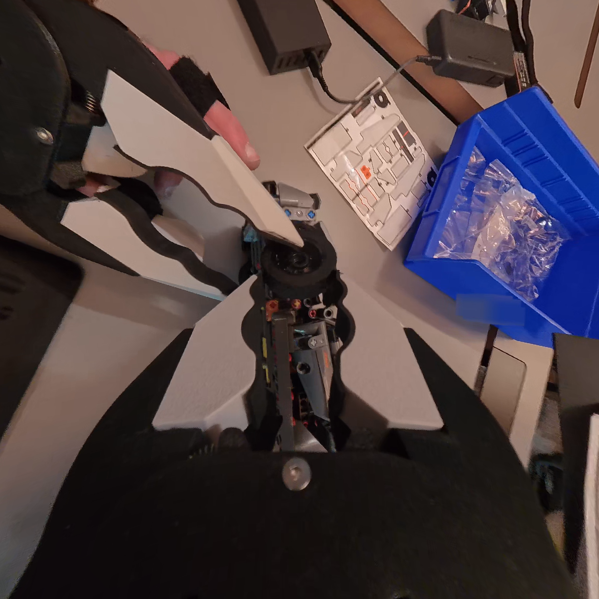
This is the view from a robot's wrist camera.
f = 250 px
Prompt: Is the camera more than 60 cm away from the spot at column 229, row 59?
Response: No

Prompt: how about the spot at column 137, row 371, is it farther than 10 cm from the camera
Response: Yes

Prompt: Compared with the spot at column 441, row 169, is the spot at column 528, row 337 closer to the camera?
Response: No

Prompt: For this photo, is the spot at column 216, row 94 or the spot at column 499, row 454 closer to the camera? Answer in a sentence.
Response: Of the spot at column 216, row 94 and the spot at column 499, row 454, the shallower in depth is the spot at column 499, row 454.

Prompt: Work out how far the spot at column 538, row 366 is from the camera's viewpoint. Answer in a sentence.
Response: The spot at column 538, row 366 lies at roughly 44 cm from the camera.

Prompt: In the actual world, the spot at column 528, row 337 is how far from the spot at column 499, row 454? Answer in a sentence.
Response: A straight line from the spot at column 528, row 337 to the spot at column 499, row 454 would be 43 cm long.

